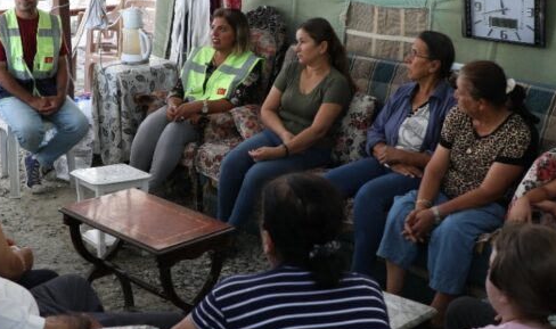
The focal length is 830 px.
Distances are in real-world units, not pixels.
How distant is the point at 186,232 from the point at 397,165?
3.31ft

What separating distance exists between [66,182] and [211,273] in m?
1.97

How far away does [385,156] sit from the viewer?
3654mm

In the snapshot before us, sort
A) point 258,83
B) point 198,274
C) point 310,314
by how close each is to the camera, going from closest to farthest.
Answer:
point 310,314 → point 198,274 → point 258,83

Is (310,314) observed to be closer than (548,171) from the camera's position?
Yes

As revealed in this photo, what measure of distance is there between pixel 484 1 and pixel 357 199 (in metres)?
1.12

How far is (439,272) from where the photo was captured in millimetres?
3163

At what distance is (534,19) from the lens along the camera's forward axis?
371 centimetres

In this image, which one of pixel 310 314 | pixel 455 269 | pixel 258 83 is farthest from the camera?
pixel 258 83

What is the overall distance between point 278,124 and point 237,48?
0.63m

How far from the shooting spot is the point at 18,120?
14.8ft

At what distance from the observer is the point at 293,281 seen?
1634 millimetres

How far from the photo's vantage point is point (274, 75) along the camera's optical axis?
4.65 meters

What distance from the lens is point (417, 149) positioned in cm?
367

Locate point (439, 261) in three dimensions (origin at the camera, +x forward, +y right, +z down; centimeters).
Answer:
(317, 60, 36)

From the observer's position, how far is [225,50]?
14.8ft

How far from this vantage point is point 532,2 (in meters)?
3.69

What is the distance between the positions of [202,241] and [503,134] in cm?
123

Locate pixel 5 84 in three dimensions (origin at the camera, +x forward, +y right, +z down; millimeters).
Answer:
(4558, -1531, -448)

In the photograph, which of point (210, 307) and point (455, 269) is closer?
point (210, 307)

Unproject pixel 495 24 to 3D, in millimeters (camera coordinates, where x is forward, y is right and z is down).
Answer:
(3871, 978, -636)

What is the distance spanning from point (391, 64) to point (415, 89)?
47 centimetres
